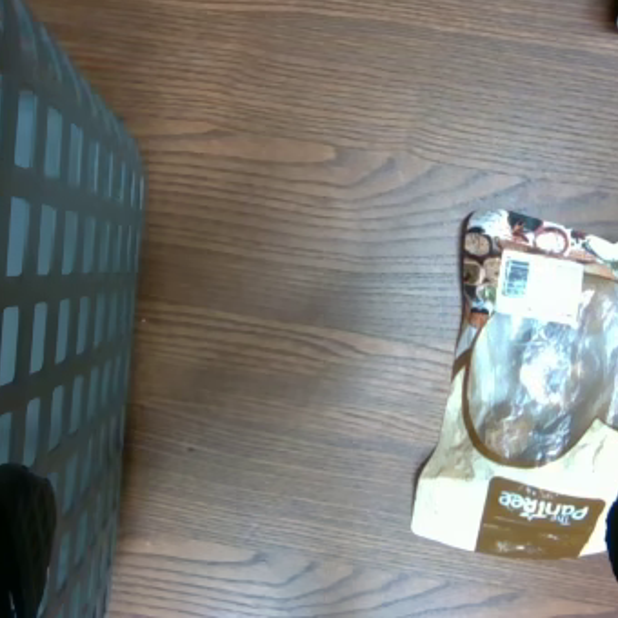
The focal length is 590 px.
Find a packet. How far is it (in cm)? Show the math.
Pixel: (584, 302)
Edge pixels: (530, 556), (591, 236)
Apparent size = √((591 − 530)² + (556 − 236)²) = 326 px
True size ≈ 22.6 cm
Depth = focal length × true size ÷ apparent size = 590 × 22.6 ÷ 326 = 40.9 cm
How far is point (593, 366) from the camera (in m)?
0.392
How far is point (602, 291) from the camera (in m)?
0.393
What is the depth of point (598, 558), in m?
0.412
